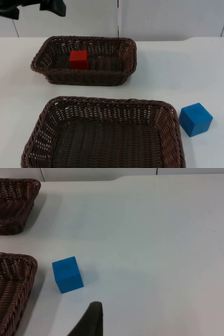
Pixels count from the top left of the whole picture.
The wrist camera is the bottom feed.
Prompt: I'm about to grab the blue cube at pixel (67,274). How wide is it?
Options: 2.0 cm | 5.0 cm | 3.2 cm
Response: 5.0 cm

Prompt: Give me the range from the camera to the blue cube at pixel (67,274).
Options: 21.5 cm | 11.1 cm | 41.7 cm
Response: 41.7 cm

